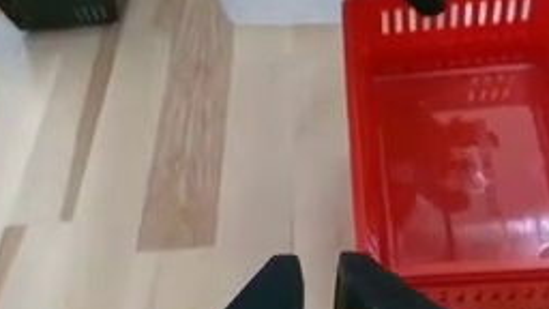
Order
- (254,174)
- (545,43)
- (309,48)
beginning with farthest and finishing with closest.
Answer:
1. (309,48)
2. (254,174)
3. (545,43)

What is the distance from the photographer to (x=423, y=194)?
1.255ft

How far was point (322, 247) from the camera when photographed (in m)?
0.379

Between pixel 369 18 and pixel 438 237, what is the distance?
4.75 inches

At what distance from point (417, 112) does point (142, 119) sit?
0.606 feet

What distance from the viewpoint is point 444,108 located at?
0.410 metres

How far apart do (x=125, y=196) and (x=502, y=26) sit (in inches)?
9.39

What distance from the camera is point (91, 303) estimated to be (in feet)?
1.234

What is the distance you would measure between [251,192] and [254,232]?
31 mm

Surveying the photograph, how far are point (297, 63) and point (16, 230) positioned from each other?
0.715 feet

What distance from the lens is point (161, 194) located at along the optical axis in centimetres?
42.5

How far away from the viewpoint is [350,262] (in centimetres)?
10.2

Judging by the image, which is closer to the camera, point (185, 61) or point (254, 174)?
point (254, 174)

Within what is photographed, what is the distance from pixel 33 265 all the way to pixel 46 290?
0.022 m

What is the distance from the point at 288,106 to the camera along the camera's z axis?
462 millimetres

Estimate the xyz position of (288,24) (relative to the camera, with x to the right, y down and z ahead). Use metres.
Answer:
(0.010, -0.097, 0.526)

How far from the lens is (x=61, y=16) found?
55.2cm

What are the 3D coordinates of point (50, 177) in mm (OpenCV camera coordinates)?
(-146, 15, 449)

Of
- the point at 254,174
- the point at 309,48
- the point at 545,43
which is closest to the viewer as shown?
the point at 545,43

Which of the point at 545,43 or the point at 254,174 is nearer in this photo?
the point at 545,43

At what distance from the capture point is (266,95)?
18.61 inches

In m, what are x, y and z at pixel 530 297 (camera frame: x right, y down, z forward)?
(0.109, 0.061, 0.299)
